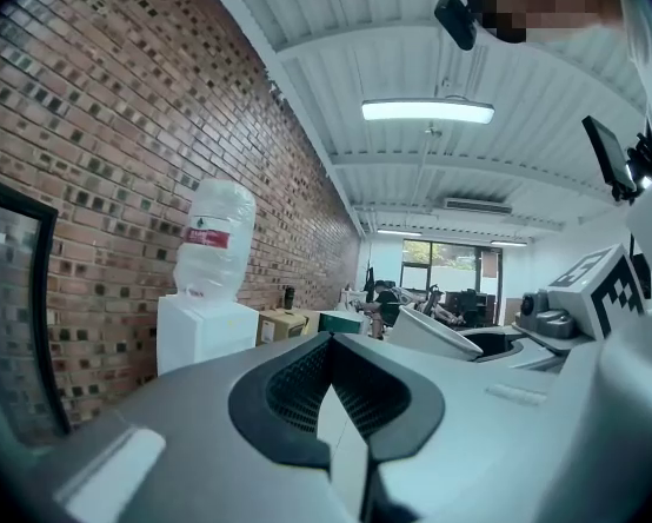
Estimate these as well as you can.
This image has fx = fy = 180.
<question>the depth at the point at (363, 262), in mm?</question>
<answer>4923mm</answer>
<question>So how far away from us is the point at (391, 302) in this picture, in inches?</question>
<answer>103.8in</answer>
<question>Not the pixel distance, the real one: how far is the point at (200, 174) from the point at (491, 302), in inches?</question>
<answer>217.5in</answer>
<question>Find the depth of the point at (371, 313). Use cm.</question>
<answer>276.5cm</answer>
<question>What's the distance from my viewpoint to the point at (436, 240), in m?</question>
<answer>4.410m</answer>
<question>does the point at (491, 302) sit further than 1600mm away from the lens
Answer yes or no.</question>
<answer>Yes</answer>
